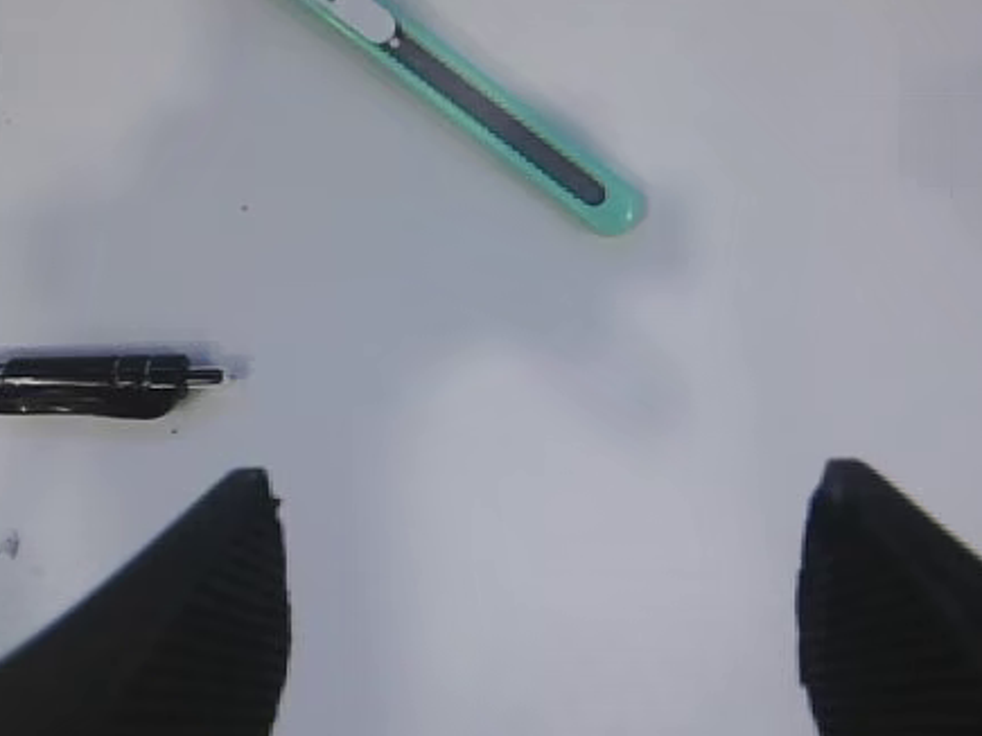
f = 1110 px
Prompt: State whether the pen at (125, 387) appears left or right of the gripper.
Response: My answer: left.

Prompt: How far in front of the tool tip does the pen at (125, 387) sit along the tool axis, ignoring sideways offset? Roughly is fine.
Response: The pen at (125, 387): 6 in.

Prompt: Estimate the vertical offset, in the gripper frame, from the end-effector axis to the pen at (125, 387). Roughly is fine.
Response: Move the gripper 3 in down.

